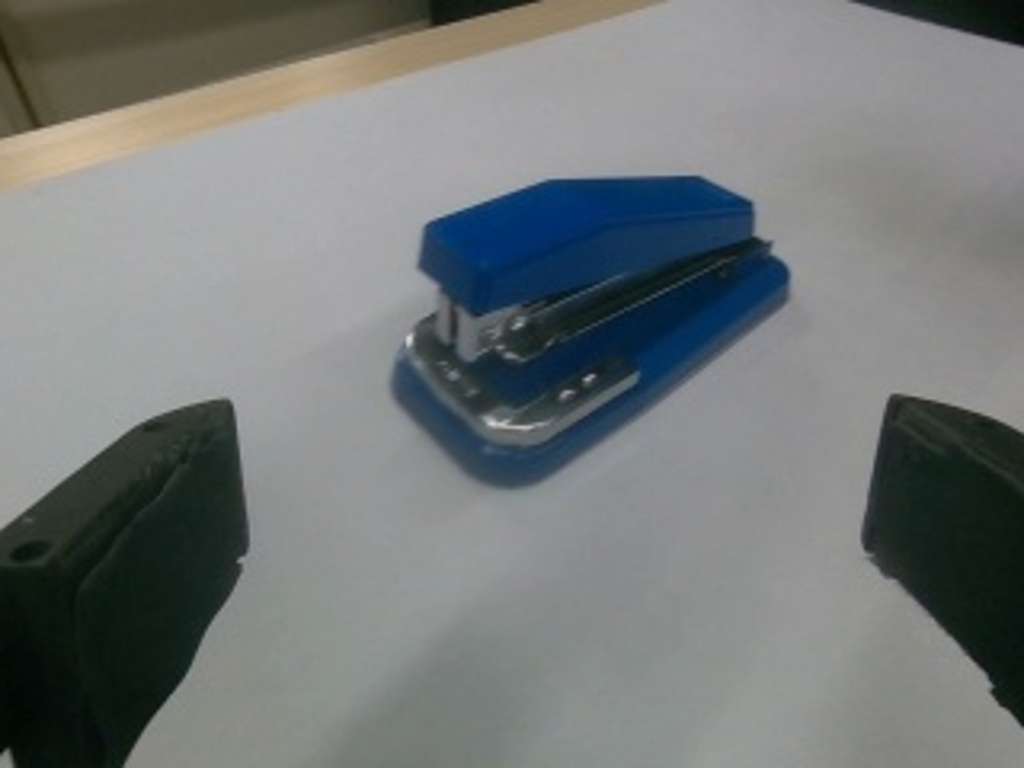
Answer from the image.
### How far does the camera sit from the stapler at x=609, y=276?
About 180 mm.

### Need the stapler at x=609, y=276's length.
About 115 mm.

